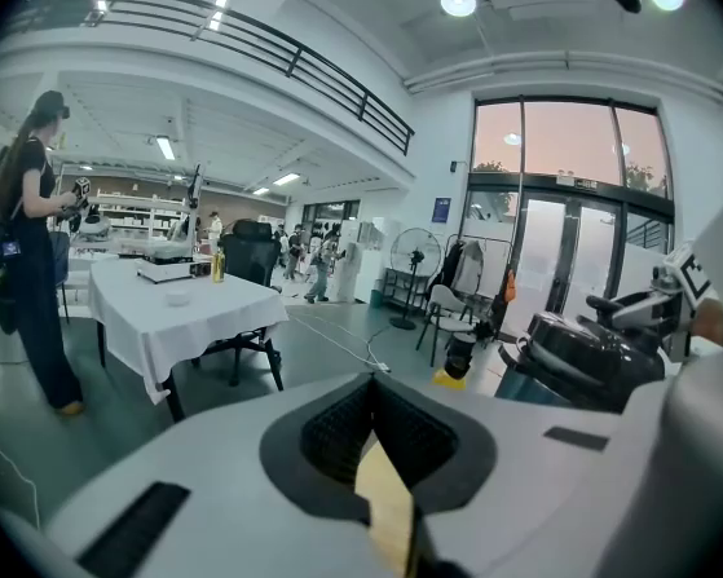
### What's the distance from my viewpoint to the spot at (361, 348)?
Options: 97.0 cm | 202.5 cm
202.5 cm

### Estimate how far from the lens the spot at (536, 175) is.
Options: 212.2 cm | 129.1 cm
212.2 cm

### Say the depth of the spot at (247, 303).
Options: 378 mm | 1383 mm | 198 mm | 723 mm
723 mm

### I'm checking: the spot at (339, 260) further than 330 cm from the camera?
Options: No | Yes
Yes

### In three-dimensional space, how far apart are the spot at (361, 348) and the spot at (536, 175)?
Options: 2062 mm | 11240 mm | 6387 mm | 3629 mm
3629 mm

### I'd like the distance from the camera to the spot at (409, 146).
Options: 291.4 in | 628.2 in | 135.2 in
135.2 in

